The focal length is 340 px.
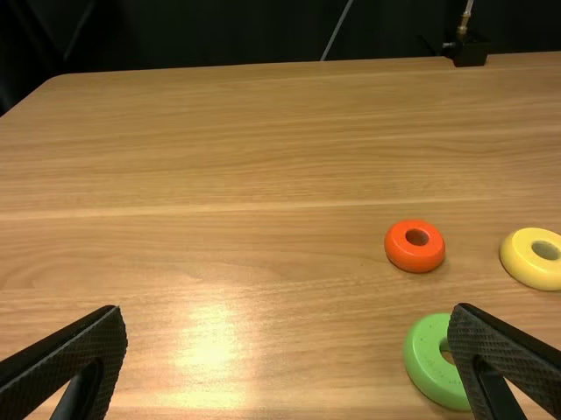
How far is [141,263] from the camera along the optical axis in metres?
0.270

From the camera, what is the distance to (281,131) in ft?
1.343

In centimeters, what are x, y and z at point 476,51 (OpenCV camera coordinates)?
(29.3, -23.9, 51.5)

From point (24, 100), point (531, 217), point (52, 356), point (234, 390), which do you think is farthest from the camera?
point (24, 100)

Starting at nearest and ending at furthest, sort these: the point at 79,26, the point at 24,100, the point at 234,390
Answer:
1. the point at 234,390
2. the point at 24,100
3. the point at 79,26

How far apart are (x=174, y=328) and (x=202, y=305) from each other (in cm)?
2.3

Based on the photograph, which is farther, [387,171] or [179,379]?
[387,171]

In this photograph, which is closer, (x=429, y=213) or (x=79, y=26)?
(x=429, y=213)

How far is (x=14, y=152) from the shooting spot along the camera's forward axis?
15.84 inches

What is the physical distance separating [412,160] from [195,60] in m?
0.466

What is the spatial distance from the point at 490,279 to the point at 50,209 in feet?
1.254

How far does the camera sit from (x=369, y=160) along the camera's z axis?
0.358 m

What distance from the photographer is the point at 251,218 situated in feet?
0.993

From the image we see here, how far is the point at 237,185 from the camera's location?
0.337m

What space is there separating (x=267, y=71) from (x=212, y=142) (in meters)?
0.215

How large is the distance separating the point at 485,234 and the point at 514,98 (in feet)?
0.912

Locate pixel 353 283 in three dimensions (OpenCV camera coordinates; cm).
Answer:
(5.1, 5.4, 24.8)

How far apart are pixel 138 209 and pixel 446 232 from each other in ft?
0.890

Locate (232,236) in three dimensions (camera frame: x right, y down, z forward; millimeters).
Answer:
(-42, 24, 287)

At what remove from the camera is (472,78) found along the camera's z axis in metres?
0.498

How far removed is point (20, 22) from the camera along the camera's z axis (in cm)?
57.2

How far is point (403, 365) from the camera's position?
203mm

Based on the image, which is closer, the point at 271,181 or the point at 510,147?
the point at 271,181
